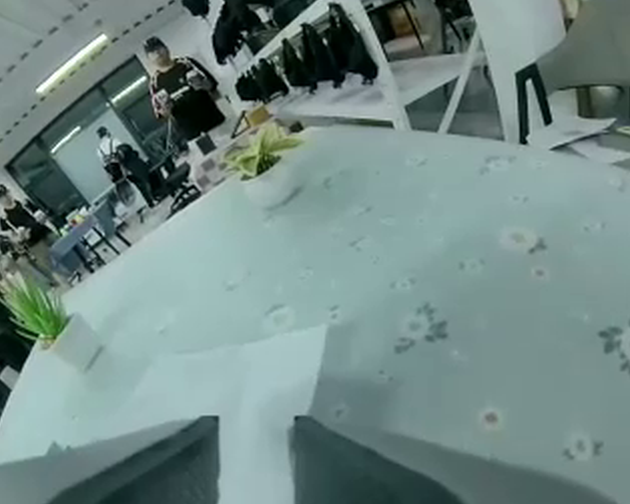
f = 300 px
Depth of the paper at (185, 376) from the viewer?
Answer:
around 17.8 centimeters
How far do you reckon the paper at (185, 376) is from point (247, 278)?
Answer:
around 9.6 centimeters
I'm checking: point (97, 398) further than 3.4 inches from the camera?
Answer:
yes
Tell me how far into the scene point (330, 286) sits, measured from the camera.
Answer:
around 19.7 centimeters
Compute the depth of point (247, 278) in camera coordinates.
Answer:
around 24.6 centimeters
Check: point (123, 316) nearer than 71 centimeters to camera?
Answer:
yes
